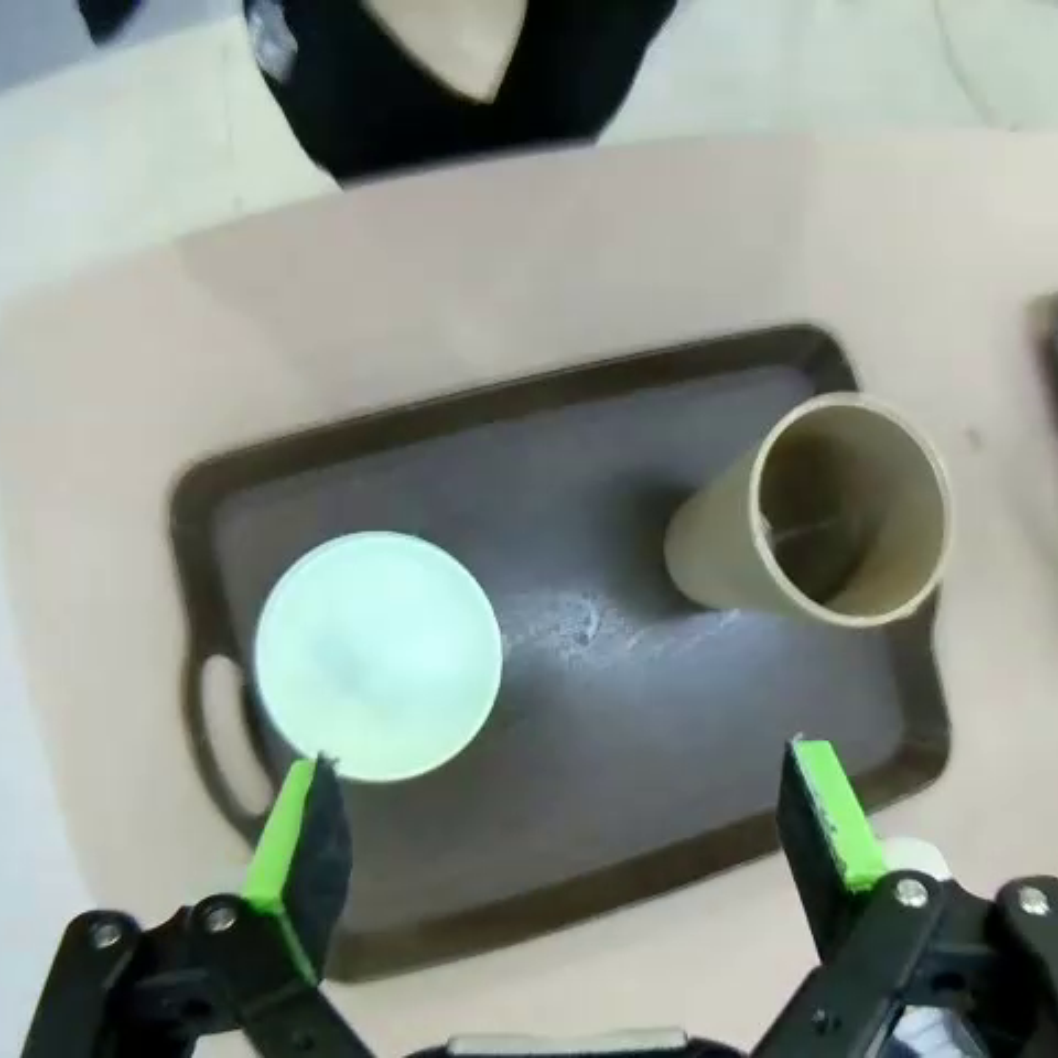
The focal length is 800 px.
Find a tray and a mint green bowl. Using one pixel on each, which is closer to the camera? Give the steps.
Tray: pixel (618, 781), depth ≈ 42.4 cm
Mint green bowl: pixel (378, 644), depth ≈ 37.0 cm
Compare the depths: 37.0 < 42.4
Closer to the camera: mint green bowl
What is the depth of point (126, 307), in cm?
40.2
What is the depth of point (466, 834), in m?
0.406
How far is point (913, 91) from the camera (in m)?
1.617
